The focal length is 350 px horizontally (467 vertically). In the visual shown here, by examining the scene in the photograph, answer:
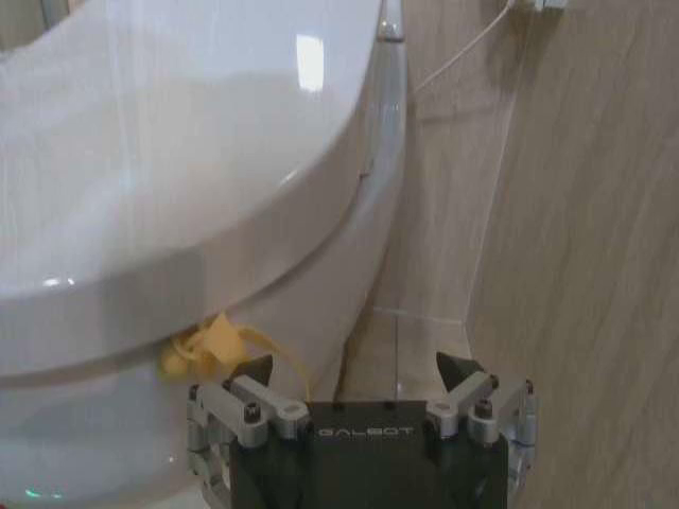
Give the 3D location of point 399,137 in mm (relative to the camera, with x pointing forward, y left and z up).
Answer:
(574, -95, 152)

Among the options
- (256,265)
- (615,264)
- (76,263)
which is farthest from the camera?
(615,264)

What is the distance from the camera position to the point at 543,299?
522 millimetres

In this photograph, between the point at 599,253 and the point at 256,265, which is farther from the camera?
the point at 599,253

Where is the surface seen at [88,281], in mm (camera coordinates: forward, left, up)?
(161, 120, -8)

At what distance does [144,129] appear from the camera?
267mm

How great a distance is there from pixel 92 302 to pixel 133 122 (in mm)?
155

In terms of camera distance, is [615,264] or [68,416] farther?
[615,264]

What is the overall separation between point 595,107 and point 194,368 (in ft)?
1.729

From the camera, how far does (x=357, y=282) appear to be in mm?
390

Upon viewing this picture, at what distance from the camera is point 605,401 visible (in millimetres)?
365

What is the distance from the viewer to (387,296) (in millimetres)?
918

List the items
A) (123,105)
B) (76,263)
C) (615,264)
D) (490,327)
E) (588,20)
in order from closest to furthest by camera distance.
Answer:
1. (76,263)
2. (123,105)
3. (615,264)
4. (588,20)
5. (490,327)

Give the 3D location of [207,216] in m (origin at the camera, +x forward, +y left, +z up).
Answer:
(0.202, 0.080, 0.018)

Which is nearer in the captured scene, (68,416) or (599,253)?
(68,416)

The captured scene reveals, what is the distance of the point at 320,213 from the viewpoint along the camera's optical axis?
0.274 metres

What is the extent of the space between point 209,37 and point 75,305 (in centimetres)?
29.5

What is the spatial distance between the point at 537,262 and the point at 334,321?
1.289 ft

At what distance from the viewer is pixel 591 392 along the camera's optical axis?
390 millimetres

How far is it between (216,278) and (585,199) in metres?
0.469

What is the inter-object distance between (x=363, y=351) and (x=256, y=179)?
66.9 centimetres

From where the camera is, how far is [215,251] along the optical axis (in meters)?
0.197

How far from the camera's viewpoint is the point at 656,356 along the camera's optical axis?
1.019 feet
